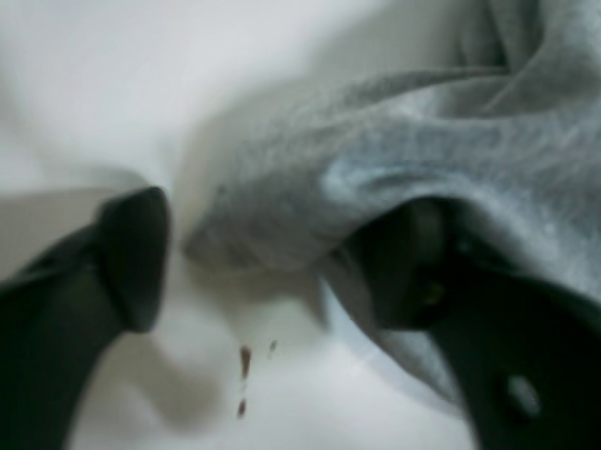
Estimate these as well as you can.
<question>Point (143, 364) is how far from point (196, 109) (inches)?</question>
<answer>approximately 3.7 in</answer>
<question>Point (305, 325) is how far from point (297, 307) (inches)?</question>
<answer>approximately 0.3 in</answer>
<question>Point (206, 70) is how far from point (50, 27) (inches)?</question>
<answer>approximately 2.1 in</answer>
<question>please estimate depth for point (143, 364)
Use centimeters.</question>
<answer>approximately 11.9 cm</answer>
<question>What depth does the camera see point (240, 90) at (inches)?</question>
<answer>approximately 4.9 in</answer>
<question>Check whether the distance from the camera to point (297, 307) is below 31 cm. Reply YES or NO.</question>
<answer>YES</answer>
